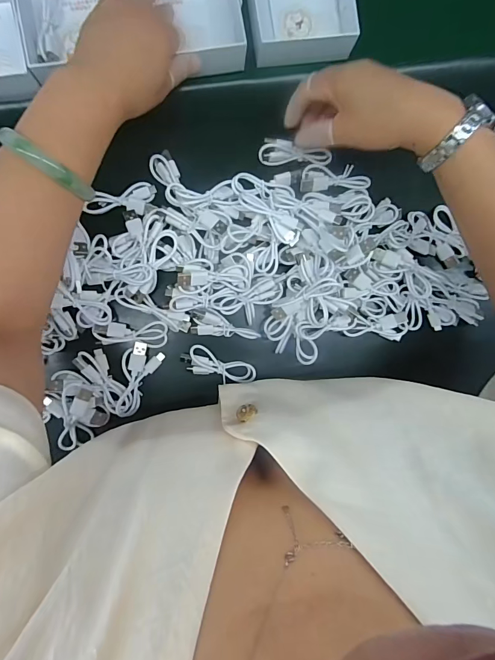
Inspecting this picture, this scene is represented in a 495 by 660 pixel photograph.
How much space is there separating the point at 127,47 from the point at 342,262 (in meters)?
0.24

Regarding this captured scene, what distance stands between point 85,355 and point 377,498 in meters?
0.28

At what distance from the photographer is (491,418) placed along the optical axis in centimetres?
20.8

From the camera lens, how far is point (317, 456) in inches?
8.86

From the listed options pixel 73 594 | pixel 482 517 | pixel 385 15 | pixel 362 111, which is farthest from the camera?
pixel 385 15

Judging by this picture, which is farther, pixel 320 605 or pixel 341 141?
pixel 341 141

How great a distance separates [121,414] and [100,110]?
261mm

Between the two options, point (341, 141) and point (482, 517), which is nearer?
point (482, 517)

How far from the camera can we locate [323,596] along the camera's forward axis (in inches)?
6.10

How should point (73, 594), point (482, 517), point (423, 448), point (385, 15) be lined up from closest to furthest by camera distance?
point (73, 594) < point (482, 517) < point (423, 448) < point (385, 15)

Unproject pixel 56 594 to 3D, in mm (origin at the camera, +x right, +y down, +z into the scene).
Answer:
(-74, 103, 143)

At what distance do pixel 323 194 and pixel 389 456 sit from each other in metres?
0.27

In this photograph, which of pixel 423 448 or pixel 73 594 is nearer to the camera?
pixel 73 594

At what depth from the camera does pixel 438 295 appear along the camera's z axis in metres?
0.39

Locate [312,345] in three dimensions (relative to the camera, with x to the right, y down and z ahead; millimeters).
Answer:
(64, 16, 359)

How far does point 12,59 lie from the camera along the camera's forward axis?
1.185 feet

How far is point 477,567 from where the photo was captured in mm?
161

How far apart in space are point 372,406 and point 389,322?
0.15m

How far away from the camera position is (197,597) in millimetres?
152

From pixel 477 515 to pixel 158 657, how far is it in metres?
0.15

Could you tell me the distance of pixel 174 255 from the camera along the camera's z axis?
1.155ft

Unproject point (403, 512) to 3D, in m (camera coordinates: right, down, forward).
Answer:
(0.081, 0.095, 0.189)

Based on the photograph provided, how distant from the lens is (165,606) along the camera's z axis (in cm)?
14.6
